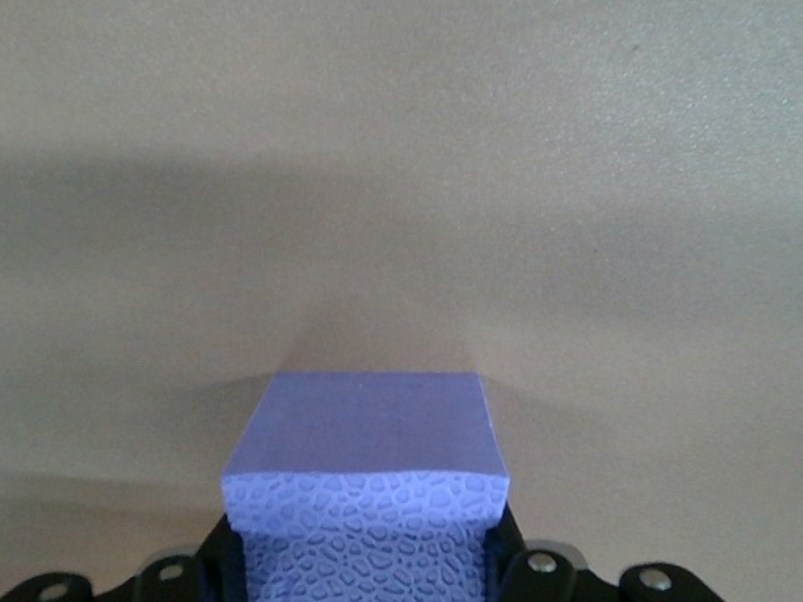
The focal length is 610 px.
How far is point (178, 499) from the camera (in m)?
0.187
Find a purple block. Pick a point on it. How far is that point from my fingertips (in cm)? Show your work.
Where the fingertips would meet: pixel (371, 507), depth ~ 16.4 cm
Purple block: pixel (367, 483), depth ~ 12.3 cm
Ahead = object depth - fingertip depth = 12.3 - 16.4 = -4.1 cm
Right of the fingertips ~ 0.2 cm
Down from the fingertips ~ -2.0 cm
Distance = sqrt(ahead**2 + right**2 + down**2) = sqrt((-4.1)**2 + 0.2**2 + (-2.0)**2) = 4.6 cm
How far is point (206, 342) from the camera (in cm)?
17.7
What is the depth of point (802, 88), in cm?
16.1
